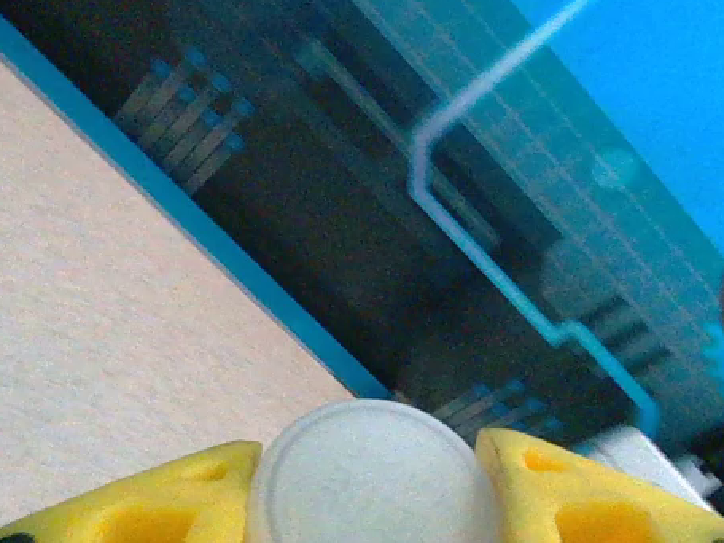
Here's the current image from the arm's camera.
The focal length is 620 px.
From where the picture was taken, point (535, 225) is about 662 millimetres away.
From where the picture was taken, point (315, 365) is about 722 millimetres away.
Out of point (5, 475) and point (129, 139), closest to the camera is point (5, 475).
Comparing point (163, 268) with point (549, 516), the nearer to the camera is point (549, 516).
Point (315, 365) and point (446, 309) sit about 166 millimetres from each other.
